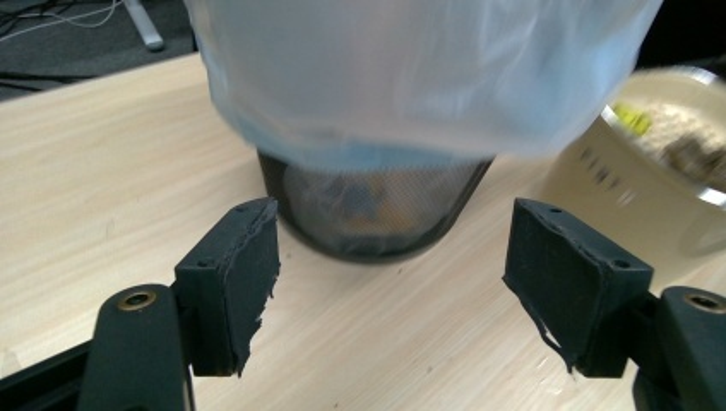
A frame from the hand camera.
Prompt: Report the depth value at point (327, 345). [inches]
Response: 10.5 inches

Prompt: Going by depth from the camera, is the bin liner seen at (420, 69) the nearer one relative to the bowl seen at (651, 172)? (yes/no)
Response: Yes

Prompt: the depth at point (511, 375) in inches?
Response: 10.5 inches

Prompt: Can you tell how far point (223, 95) is from the camera in inches?
Response: 6.9 inches

Prompt: Could you estimate how far point (98, 213) is from the camera in inches?
Response: 12.4 inches

Prompt: What distance is point (411, 363) from the camera at in inches?
Response: 10.5 inches

